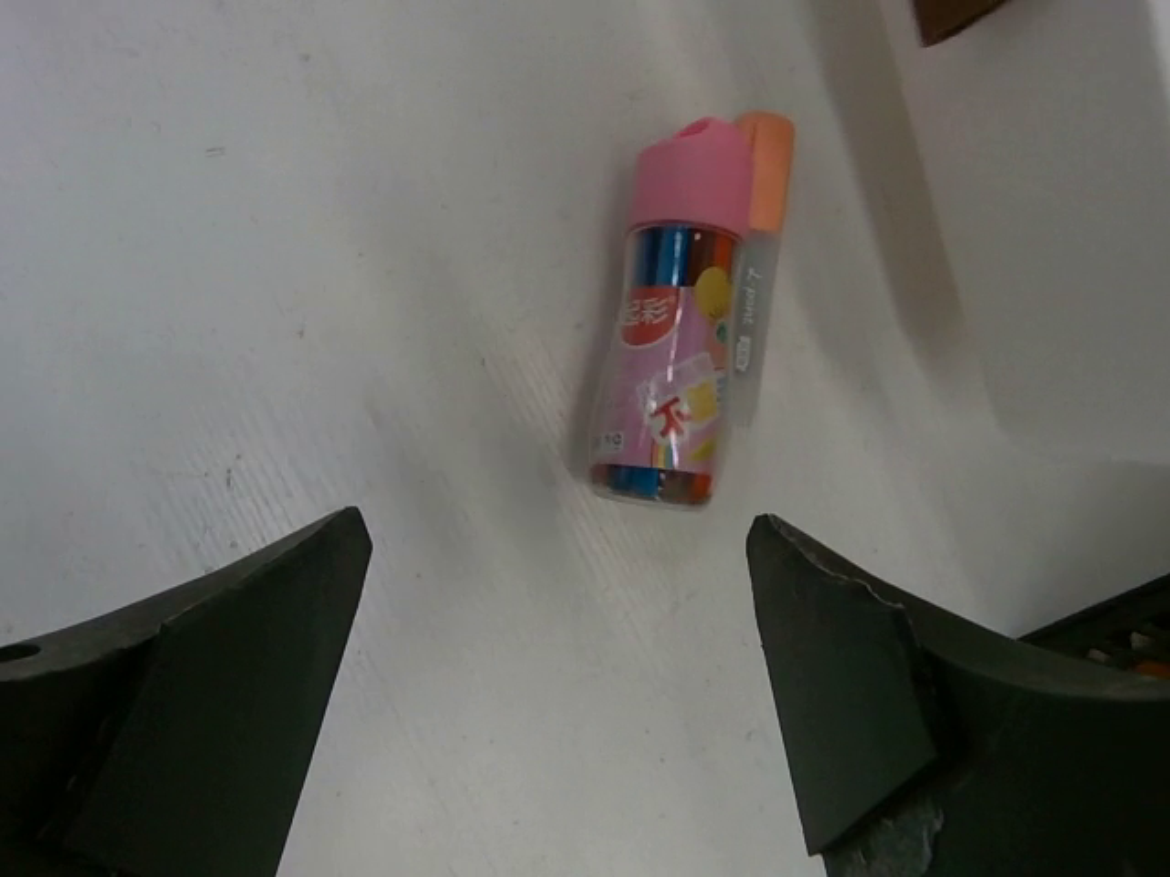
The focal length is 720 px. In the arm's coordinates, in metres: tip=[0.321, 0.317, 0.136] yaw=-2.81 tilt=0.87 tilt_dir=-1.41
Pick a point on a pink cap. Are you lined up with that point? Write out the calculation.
Pink cap: pixel (691, 178)
Going straight down, the gripper lands at: (503, 483)
Offset right in the picture ≈ 0.056 m
Offset up in the picture ≈ 0.102 m
Picture right, in the arm's axes = (cos(yaw), sin(yaw)) = (cos(-2.81), sin(-2.81)) = (-0.946, -0.326)
Picture up, in the arm's axes = (-sin(yaw), cos(yaw)) = (0.326, -0.946)
Move = offset right · picture right + offset up · picture up = 0.056 · (-0.946, -0.326) + 0.102 · (0.326, -0.946) = (-0.020, -0.115) m
Goal = tip + move = (0.321, 0.317) + (-0.020, -0.115) = (0.301, 0.202) m
Distance to move = √((-0.020)² + (-0.115)²) = 0.117 m
Lined up (within 0.02 m)? 0.117 ≥ 0.02, so no
